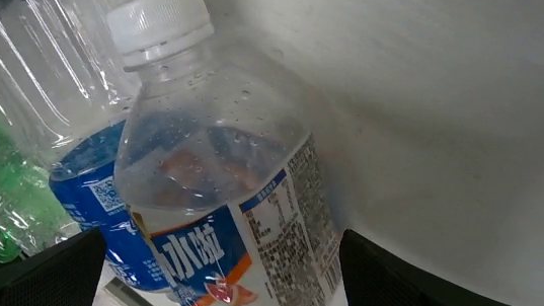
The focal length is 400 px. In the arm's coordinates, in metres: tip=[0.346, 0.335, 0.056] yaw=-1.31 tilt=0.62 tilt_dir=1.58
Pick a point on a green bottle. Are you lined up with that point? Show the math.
Green bottle: at (5, 183)
Going straight down, the gripper lands at: (221, 233)
Gap right in the picture ≈ -0.220 m
Gap up in the picture ≈ -0.094 m, ignoring height (the point only appears above the landing spot because of the viewpoint)
Picture right, in the arm's axes = (cos(yaw), sin(yaw)) = (cos(-1.31), sin(-1.31)) = (0.258, -0.966)
Picture up, in the arm's axes = (-sin(yaw), cos(yaw)) = (0.966, 0.258)
Move = gap right × picture right + gap up × picture up = -0.220 × (0.258, -0.966) + (-0.094) × (0.966, 0.258) = (-0.148, 0.188) m
Target = tip + move = (0.346, 0.335) + (-0.148, 0.188) = (0.198, 0.523) m
Distance to move = √((-0.148)² + 0.188²) = 0.239 m
Lined up (within 0.02 m)? 0.239 ≥ 0.02, so no
